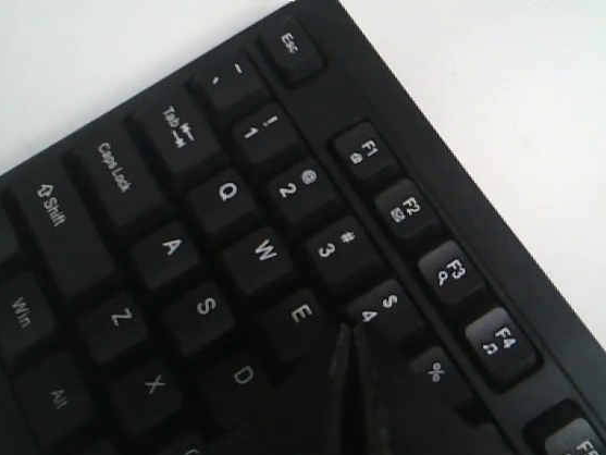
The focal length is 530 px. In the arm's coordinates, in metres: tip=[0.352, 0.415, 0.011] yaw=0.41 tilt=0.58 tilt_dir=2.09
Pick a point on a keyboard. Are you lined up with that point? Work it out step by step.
Keyboard: pixel (271, 196)
Going straight down, the gripper lands at: (351, 389)
Gap right in the image ≈ -0.021 m
Gap up in the image ≈ 0.047 m
Image right, in the arm's axes = (cos(yaw), sin(yaw)) = (cos(0.41), sin(0.41)) = (0.917, 0.399)
Image up, in the arm's axes = (-sin(yaw), cos(yaw)) = (-0.399, 0.917)
Move = gap right · image right + gap up · image up = -0.021 · (0.917, 0.399) + 0.047 · (-0.399, 0.917) = (-0.038, 0.035) m
Goal = tip + move = (0.352, 0.415) + (-0.038, 0.035) = (0.314, 0.450) m
Distance to move = √((-0.038)² + 0.035²) = 0.052 m
Lined up (within 0.02 m)? 0.052 ≥ 0.02, so no
